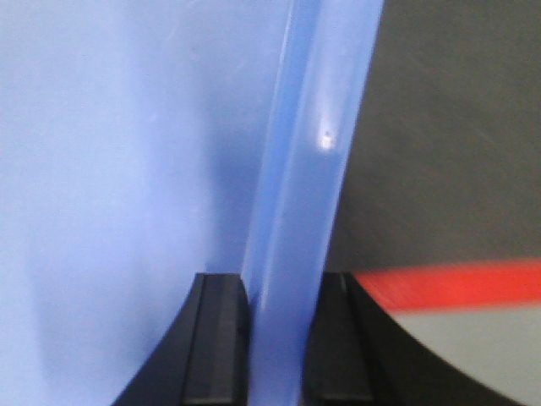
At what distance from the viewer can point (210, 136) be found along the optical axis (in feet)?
0.513

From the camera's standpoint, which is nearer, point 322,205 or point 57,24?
point 322,205

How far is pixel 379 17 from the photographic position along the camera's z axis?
0.532 ft

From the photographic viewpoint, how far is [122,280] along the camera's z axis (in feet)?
0.508

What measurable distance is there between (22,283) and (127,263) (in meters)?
0.036

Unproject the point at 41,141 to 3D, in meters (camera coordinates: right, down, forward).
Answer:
(-0.080, -0.017, 0.147)

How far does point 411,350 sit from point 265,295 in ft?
0.107

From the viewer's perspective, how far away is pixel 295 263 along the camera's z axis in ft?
0.316

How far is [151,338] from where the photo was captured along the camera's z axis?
0.516 feet

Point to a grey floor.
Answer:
[473, 356]

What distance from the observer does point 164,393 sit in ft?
0.221

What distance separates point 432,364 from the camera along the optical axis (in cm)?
7.2

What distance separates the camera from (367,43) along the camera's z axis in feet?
0.332

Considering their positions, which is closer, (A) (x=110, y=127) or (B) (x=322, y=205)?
(B) (x=322, y=205)

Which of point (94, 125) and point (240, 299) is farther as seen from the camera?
point (94, 125)

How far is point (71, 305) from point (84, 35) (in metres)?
0.097

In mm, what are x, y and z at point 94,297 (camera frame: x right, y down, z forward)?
(-64, 40, 154)

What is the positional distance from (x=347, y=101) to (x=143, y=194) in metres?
0.087
